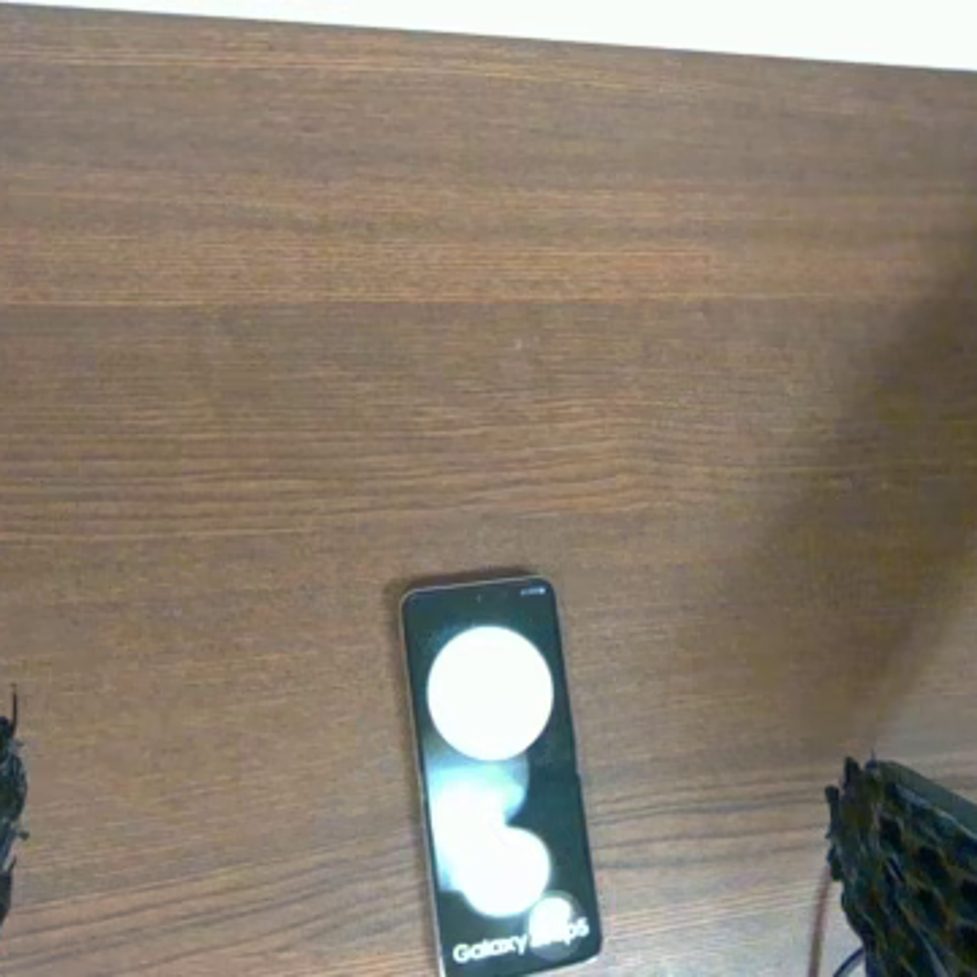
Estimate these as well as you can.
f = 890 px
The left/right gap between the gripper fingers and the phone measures 0.021m right.
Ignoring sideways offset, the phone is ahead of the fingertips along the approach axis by 0.229m.
